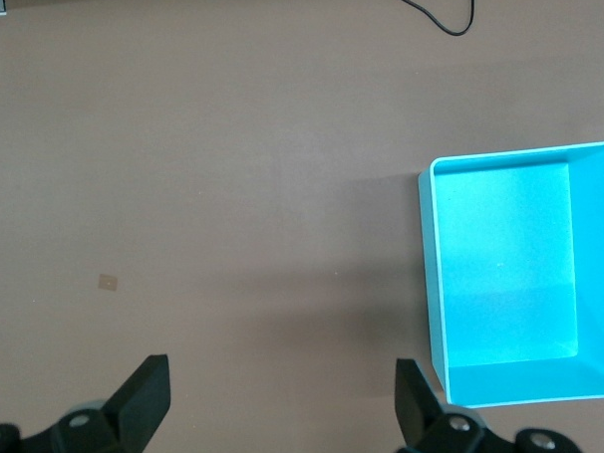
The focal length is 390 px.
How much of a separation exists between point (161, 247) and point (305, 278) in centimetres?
22.3

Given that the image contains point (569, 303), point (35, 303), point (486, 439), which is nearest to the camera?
point (486, 439)

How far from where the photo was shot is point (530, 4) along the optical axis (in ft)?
1.791

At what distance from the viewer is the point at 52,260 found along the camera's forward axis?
23.66 inches

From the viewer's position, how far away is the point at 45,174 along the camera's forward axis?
59.6cm

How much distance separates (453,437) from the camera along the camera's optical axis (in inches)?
3.85

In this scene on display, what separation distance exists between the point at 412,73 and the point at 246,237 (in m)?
0.344

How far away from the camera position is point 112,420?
114 millimetres

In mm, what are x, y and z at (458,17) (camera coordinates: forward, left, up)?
(552, -229, 305)

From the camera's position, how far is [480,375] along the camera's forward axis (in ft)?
1.793

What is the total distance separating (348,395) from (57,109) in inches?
24.52

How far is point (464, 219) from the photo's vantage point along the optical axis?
1.850 ft

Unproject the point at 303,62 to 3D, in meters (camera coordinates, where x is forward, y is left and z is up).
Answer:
(0.567, -0.003, 0.242)

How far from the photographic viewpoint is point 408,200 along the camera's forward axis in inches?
22.37

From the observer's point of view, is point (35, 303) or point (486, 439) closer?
point (486, 439)

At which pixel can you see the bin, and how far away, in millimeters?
[503,385], 512 millimeters

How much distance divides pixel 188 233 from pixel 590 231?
0.575m

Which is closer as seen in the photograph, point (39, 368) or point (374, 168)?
point (374, 168)
